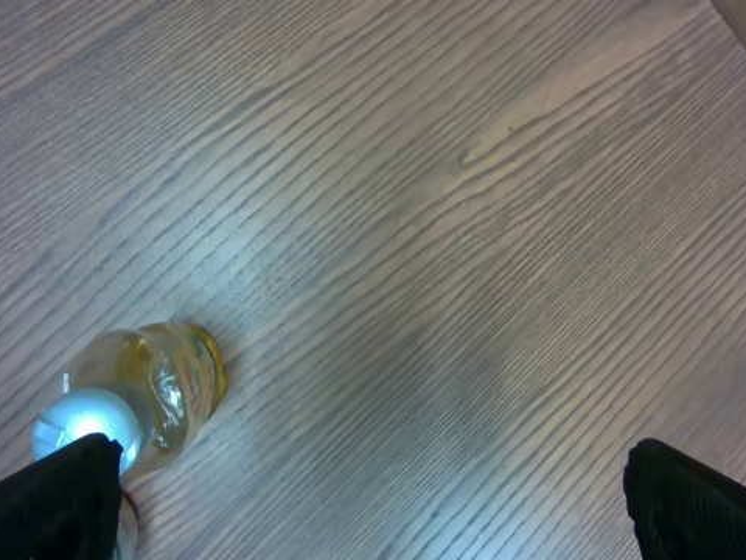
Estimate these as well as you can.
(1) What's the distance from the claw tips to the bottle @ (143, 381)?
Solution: 129 mm
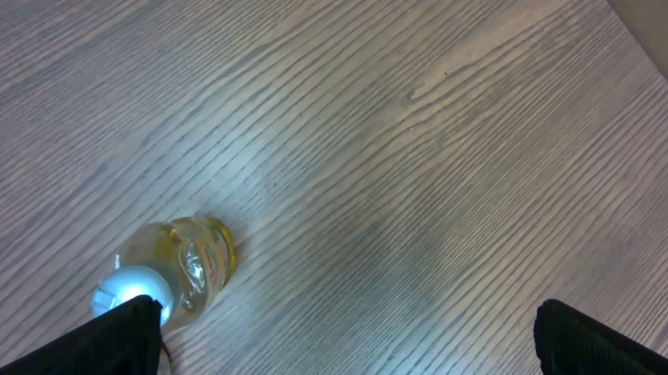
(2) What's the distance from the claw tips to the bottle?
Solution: 149 mm
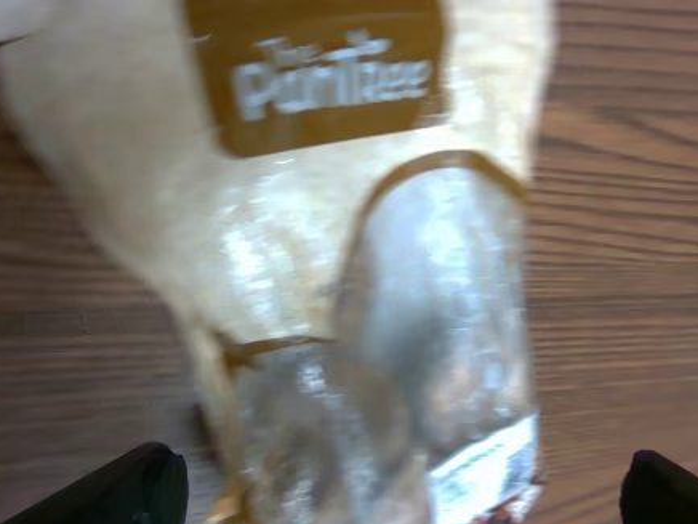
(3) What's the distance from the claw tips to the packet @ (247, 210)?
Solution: 79 mm
